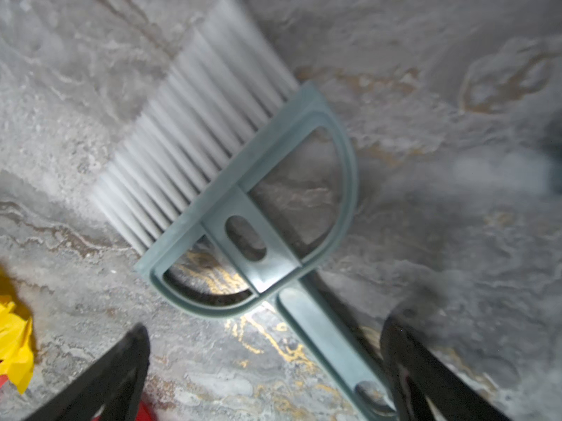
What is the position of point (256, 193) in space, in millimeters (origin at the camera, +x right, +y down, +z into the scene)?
(-11, -7, 95)

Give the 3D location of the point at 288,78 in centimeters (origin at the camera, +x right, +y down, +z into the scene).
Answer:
(0.2, -4.3, 8.1)

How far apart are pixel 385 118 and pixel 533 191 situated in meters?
0.049

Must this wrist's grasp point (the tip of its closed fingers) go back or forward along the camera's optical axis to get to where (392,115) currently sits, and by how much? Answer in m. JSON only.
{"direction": "back", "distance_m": 0.017}

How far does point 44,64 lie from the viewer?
3.88 inches

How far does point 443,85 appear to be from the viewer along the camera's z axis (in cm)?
7.4

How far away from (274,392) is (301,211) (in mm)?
93

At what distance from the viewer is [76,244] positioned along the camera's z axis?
125 millimetres

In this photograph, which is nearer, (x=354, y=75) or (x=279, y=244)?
(x=354, y=75)

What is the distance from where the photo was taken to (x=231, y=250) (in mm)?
104

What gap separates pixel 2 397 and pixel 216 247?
0.273 m

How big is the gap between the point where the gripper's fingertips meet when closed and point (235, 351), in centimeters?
3.7

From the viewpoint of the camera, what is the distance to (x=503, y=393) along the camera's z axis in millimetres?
97

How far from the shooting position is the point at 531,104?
71 mm

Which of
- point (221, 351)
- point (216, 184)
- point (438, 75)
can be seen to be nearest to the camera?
point (438, 75)

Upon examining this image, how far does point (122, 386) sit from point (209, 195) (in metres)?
0.068

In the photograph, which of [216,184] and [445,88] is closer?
[445,88]

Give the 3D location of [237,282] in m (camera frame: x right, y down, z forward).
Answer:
(-0.021, 0.032, 0.110)

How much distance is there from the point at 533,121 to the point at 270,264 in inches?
3.72

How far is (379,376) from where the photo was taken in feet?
0.351

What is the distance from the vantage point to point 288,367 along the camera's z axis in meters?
0.117

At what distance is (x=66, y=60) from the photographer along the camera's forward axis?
0.314 ft

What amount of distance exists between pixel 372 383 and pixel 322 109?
11.2 cm

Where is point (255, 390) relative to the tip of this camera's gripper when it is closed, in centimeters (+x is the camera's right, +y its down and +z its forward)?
(-0.7, 4.1, 3.1)

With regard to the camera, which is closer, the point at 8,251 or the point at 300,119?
the point at 300,119

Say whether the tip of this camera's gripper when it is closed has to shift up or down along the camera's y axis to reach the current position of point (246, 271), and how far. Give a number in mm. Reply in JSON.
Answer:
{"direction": "up", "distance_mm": 23}

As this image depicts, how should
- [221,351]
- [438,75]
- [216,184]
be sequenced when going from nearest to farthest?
[438,75] → [216,184] → [221,351]
